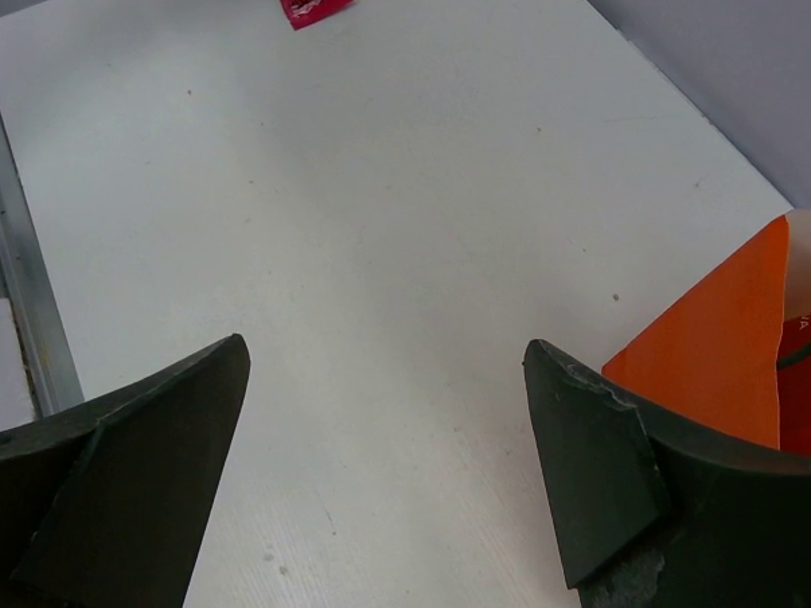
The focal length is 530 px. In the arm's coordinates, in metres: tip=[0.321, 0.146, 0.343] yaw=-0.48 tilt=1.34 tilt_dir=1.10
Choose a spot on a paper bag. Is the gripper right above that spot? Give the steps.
Paper bag: pixel (705, 362)
Going straight down, the gripper lands at: (403, 480)
Offset right in the image ≈ 0.156 m
Offset up in the image ≈ 0.036 m
Image right, in the arm's axes = (cos(yaw), sin(yaw)) = (cos(-0.48), sin(-0.48)) = (0.887, -0.462)
Image up, in the arm's axes = (-sin(yaw), cos(yaw)) = (0.462, 0.887)
Move = offset right * image right + offset up * image up = 0.156 * (0.887, -0.462) + 0.036 * (0.462, 0.887) = (0.155, -0.040) m
Goal = tip + move = (0.321, 0.146) + (0.155, -0.040) = (0.476, 0.106) m
Length of the move = sqrt(0.155^2 + (-0.040)^2) = 0.160 m
Lined up (within 0.02 m)? 0.160 >= 0.02, so no
